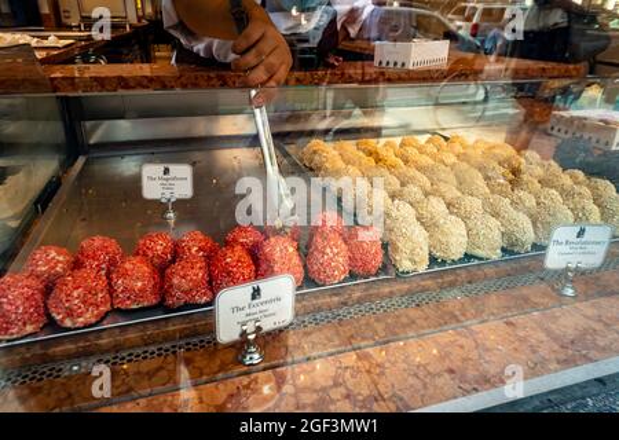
open gripper how much for the white coconut coated pastry ball at column 406, row 239? Use centimeters. Number only. Answer: 5.2
Quick check: the red coated pastry ball at column 80, row 299 wider than 5.2cm? Write 1 for yes and 0 for no. Answer: 1
Compute the real length of the small white label card at column 255, row 307. Use centimeters. Number only. Answer: 9.5
